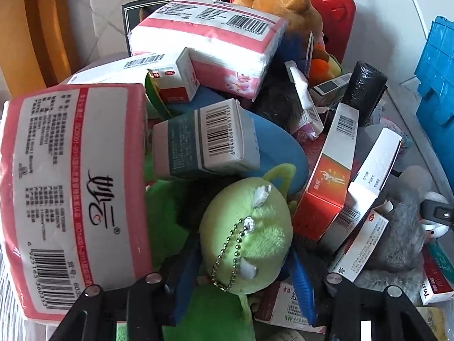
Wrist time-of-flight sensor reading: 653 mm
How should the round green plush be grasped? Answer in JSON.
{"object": "round green plush", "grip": "gentle squeeze around the soft body", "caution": "avoid snagging the bead chain"}
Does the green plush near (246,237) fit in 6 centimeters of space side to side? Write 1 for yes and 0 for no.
1
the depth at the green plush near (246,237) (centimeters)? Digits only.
8.9
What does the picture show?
A black gripper is over a crowded pile of small boxes, plastic-wrapped packs with pink edges and plush toys, including a round green one with a bead chain.
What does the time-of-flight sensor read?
653 mm
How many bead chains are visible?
one
